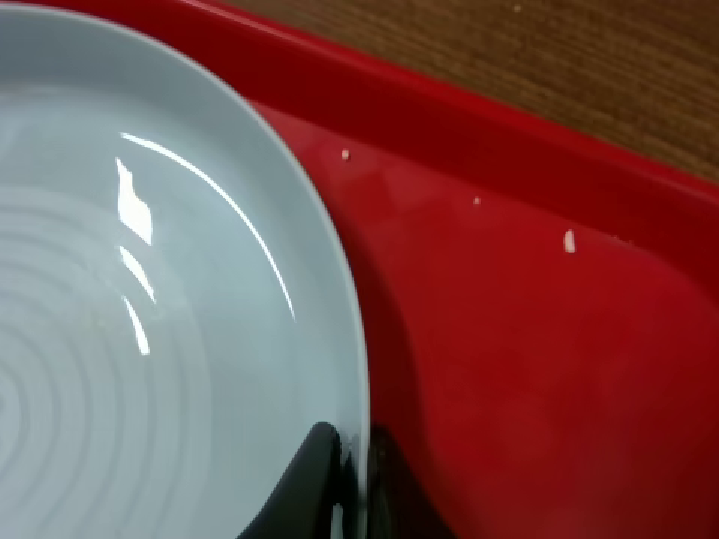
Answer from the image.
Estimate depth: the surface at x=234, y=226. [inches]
Its depth is about 4.5 inches.
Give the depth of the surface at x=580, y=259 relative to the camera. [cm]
That's 11.9 centimetres.
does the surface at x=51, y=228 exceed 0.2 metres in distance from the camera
no
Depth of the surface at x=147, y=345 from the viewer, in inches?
The surface at x=147, y=345 sits about 4.4 inches away.
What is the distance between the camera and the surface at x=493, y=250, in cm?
Its depth is about 11.9 centimetres.
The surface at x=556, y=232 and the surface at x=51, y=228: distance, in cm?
approx 12.4 centimetres
